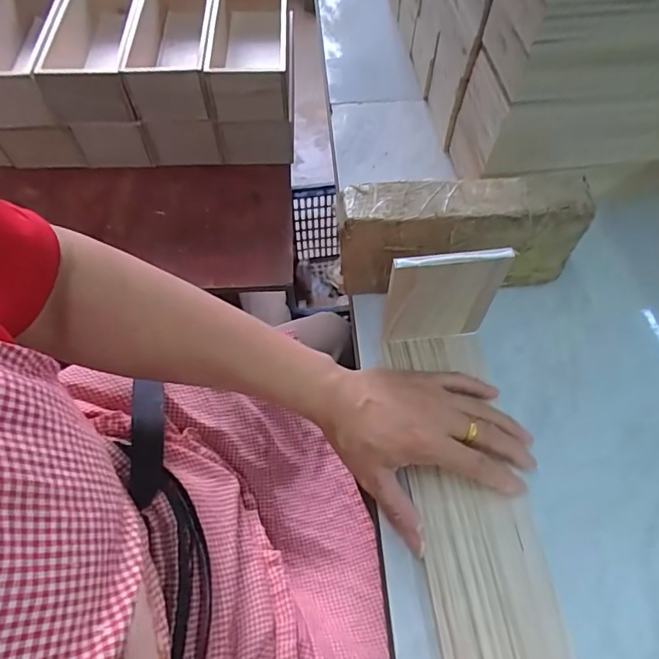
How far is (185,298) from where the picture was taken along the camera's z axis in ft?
1.120

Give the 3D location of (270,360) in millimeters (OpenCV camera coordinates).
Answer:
(-43, 23, 360)

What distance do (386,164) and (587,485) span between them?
0.399m

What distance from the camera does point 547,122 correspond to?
0.430 metres

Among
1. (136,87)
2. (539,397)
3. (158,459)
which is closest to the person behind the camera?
(158,459)

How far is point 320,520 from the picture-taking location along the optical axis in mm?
546

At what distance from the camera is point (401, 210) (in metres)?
0.397

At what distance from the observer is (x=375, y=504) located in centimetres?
37.8

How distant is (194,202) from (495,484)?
2.239ft

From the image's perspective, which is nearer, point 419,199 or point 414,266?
point 414,266

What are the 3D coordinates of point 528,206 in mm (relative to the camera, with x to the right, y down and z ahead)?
(163, -101, 401)

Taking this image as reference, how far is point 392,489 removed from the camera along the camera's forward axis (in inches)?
14.31

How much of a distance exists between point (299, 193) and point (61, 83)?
521 millimetres

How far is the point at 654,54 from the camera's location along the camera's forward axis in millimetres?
381

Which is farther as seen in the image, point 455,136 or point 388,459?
point 455,136

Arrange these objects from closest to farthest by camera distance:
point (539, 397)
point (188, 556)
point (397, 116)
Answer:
point (188, 556) < point (539, 397) < point (397, 116)

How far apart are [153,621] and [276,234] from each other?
24.82 inches

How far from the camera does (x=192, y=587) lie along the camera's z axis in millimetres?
333

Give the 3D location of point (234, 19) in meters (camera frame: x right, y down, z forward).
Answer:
(-0.195, -0.634, 1.002)

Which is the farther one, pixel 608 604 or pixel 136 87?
pixel 136 87

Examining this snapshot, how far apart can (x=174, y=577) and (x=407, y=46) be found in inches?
28.14

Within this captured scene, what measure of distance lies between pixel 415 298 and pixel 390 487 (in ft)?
0.478

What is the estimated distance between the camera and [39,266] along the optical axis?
27.2cm
